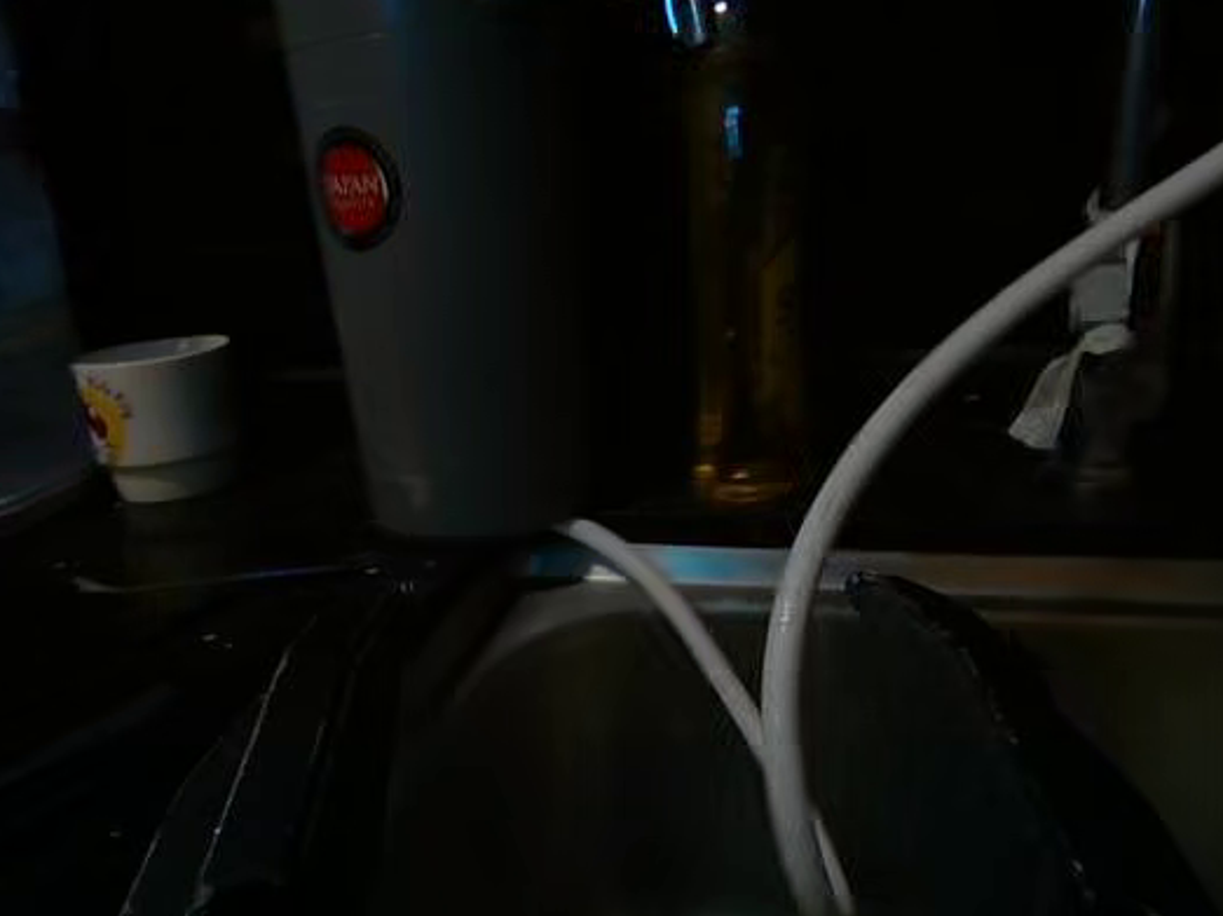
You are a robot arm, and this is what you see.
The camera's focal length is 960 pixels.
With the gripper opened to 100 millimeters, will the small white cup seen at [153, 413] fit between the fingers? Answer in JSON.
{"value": true}
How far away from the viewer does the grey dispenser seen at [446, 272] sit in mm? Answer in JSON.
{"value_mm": 393}
